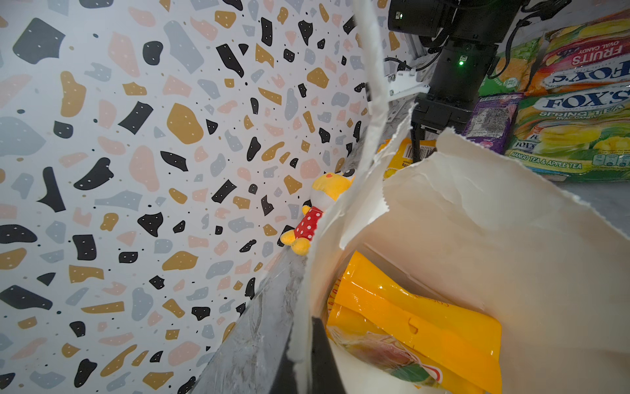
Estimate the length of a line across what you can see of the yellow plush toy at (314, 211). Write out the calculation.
Real span ≈ 17.7 cm
Endpoints: (291, 248), (339, 172)
Apparent span = sqrt((339 - 291)^2 + (248 - 172)^2) = 90 px
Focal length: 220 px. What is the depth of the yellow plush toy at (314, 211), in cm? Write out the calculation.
Depth = focal length * real span / apparent span = 220 * 17.7 / 90 = 43.3 cm
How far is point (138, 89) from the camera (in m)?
0.364
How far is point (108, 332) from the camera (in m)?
0.408
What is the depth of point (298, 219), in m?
0.597
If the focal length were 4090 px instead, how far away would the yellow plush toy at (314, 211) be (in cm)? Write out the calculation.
Depth = focal length * real span / apparent span = 4090 * 17.7 / 90 = 804.4 cm
